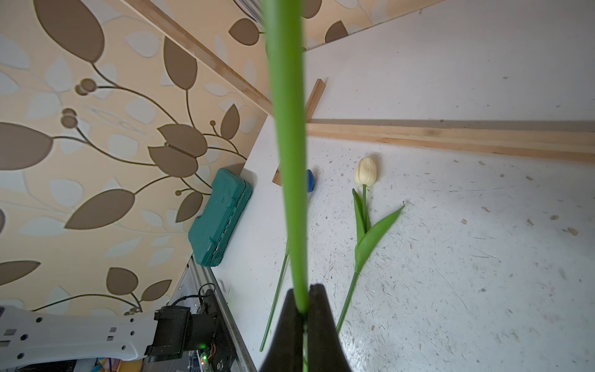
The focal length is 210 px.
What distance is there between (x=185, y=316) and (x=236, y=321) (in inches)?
4.16

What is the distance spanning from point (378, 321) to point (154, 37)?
76.1 cm

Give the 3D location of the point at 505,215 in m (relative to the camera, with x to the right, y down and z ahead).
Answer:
(0.214, 0.033, 0.219)

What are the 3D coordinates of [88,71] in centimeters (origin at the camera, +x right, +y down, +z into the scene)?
(-50.2, -24.2, 48.8)

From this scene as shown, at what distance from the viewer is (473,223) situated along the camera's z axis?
0.235 meters

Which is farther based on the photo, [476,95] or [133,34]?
[133,34]

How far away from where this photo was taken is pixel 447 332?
0.219 metres

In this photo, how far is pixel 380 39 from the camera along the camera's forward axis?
1.464 ft

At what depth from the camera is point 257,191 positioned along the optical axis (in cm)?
58.5

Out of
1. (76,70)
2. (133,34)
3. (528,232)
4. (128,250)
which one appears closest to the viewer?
(528,232)

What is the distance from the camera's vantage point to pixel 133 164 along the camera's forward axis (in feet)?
1.897

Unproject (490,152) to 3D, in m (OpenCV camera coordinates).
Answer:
(0.213, -0.031, 0.235)

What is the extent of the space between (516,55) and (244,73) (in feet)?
2.160

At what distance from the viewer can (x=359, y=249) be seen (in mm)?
304

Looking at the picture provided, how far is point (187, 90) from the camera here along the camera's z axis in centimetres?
61.2

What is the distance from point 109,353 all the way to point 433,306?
1.588 ft

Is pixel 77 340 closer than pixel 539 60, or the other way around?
pixel 539 60

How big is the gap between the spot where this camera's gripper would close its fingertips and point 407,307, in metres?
0.219

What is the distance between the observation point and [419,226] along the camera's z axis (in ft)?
0.891

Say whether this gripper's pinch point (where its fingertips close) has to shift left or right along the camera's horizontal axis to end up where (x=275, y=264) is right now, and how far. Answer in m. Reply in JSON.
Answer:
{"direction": "left", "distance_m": 0.056}

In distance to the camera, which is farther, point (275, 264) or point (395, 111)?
point (275, 264)

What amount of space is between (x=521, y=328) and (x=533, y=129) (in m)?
0.190

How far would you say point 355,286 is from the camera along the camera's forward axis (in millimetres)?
302

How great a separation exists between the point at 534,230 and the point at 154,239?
2.748ft

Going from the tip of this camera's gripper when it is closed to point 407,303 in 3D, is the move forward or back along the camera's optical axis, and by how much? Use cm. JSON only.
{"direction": "forward", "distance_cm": 15.7}

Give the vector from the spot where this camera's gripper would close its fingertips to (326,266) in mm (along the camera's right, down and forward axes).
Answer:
(39, 81, 252)

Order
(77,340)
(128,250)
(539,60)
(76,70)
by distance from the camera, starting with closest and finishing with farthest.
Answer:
(539,60) → (77,340) → (76,70) → (128,250)
